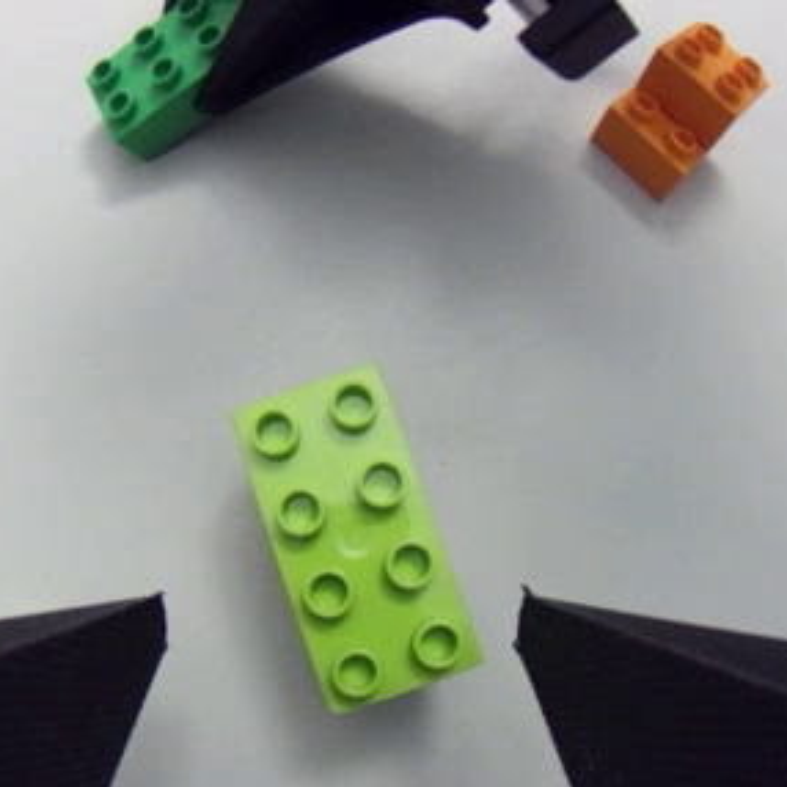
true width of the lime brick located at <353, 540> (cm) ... 3
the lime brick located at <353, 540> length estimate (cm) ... 6
